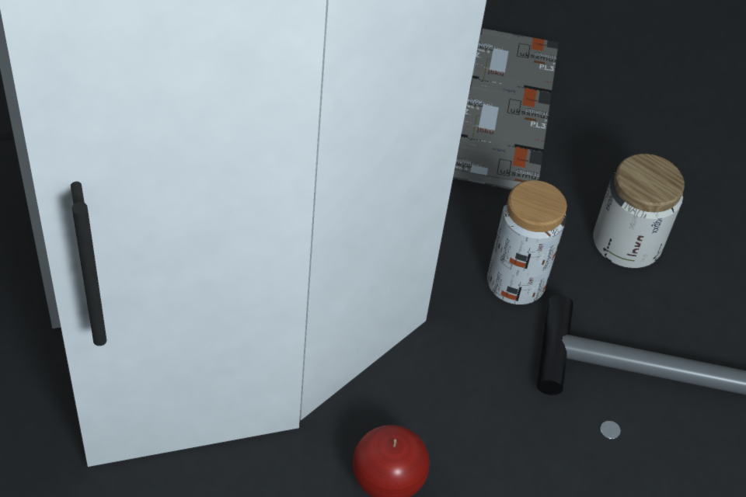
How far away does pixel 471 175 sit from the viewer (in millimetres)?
1531

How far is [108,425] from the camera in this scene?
1.22 meters

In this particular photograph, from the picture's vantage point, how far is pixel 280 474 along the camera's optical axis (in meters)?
1.29

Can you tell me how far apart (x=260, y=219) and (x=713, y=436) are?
0.57 meters

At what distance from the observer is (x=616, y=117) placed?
5.311ft

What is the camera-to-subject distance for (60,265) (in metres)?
1.02

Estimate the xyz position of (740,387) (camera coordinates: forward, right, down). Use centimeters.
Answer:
(136.7, 37.9, 14.3)

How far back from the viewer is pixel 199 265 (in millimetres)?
1069

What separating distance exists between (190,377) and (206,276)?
0.15 metres

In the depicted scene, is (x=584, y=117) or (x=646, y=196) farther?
(x=584, y=117)

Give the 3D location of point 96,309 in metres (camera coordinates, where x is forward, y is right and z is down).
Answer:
(1.021, -0.212, 0.047)

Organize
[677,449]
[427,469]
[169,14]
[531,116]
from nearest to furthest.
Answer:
[169,14] → [427,469] → [677,449] → [531,116]

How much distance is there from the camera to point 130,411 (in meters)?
1.22

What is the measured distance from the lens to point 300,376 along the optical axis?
4.069 feet

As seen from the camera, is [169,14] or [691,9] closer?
[169,14]

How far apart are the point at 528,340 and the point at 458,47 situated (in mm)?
431

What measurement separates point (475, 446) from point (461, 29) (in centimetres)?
45.7

